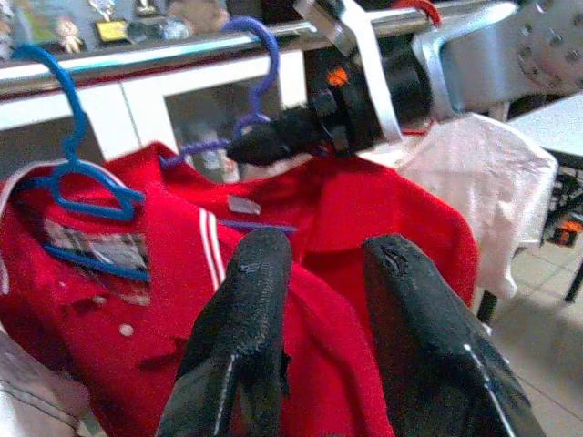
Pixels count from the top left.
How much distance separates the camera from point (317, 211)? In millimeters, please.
287 mm
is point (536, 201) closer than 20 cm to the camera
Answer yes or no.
No
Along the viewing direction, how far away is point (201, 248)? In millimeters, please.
206 mm
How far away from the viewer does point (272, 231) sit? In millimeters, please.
91 mm
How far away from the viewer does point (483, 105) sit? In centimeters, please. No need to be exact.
21 cm
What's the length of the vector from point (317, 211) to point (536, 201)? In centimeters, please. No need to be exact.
23 cm
